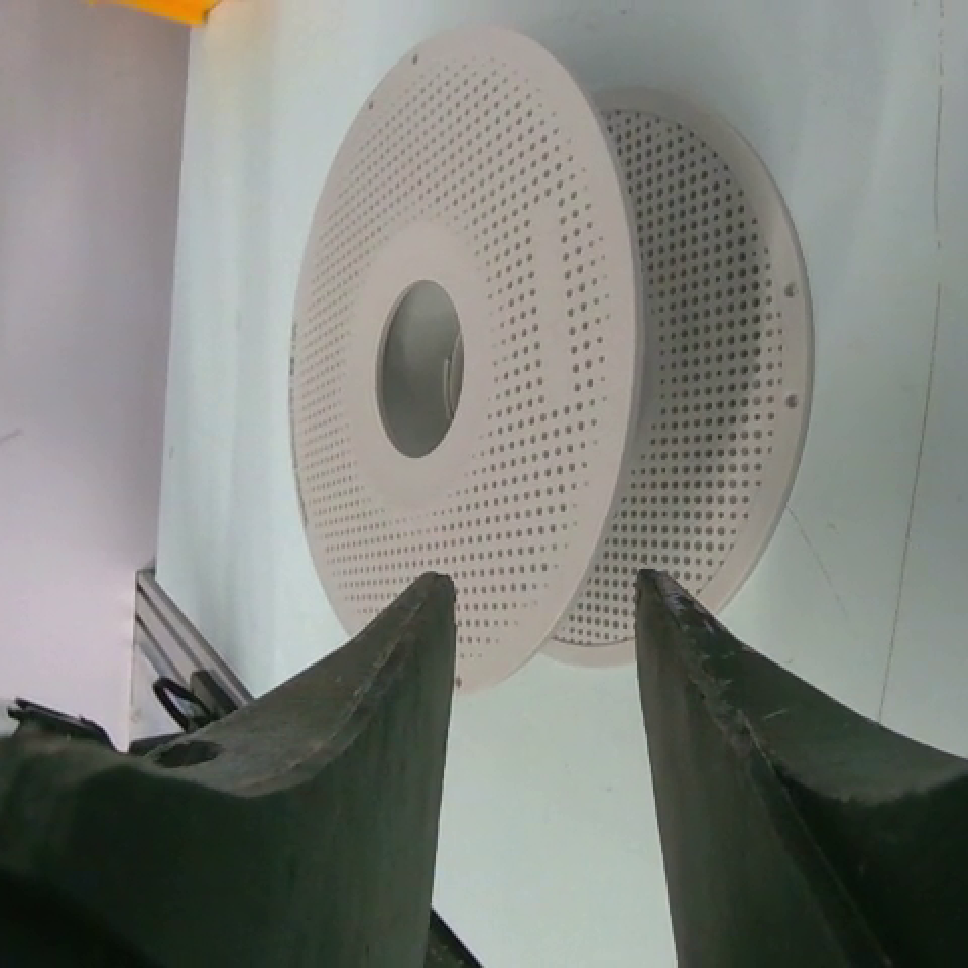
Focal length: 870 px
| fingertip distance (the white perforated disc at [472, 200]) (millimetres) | 135 |
